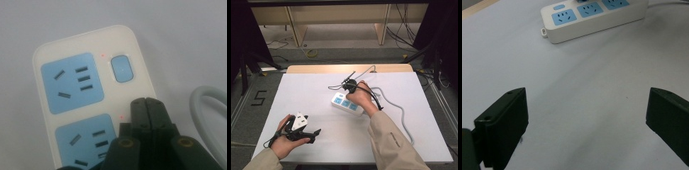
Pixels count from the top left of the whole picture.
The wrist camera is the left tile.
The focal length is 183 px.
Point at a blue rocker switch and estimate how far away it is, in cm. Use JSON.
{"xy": [122, 67], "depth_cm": 11.8}
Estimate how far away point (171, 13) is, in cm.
15.8
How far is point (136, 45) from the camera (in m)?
0.12
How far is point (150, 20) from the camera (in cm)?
15.6
